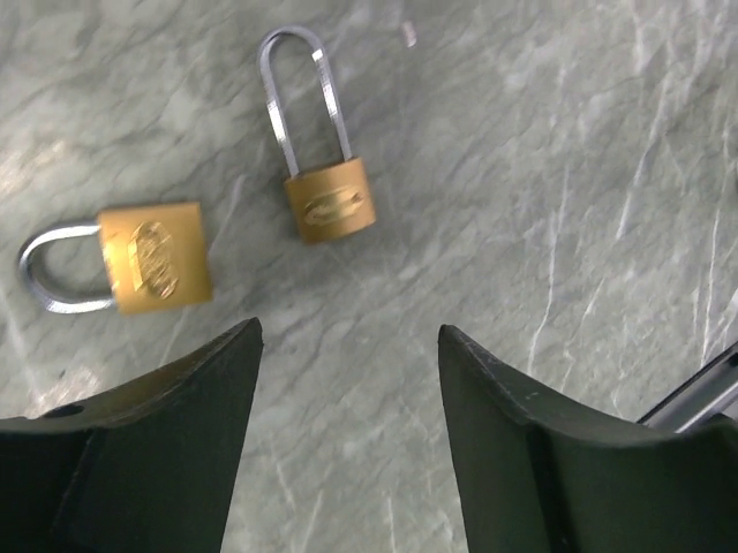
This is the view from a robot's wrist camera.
If the jaws kept going straight ahead, would they pass within 3 centimeters of the short-shackled padlock located at (155, 254)? No
Project the fingertip-to-short-shackled padlock located at (155, 254) vector onto the approach axis: how long is it in cm? 1.9 centimeters
Quick sanity check: is the long-shackled padlock located at (331, 204) closer than 8.4 centimeters to the end effector tips? Yes
